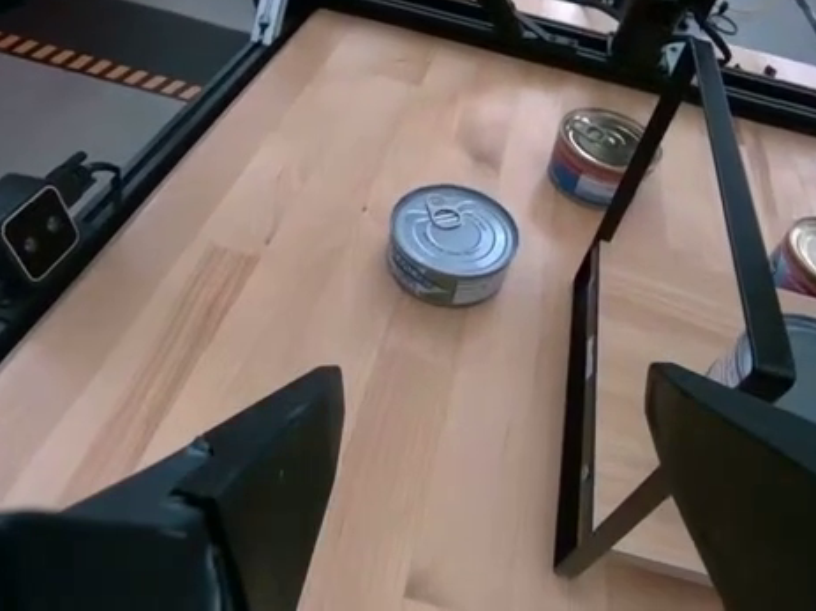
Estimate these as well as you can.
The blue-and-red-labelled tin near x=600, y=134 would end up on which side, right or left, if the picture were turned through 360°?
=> right
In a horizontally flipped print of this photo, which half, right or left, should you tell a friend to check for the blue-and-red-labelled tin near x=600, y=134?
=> left
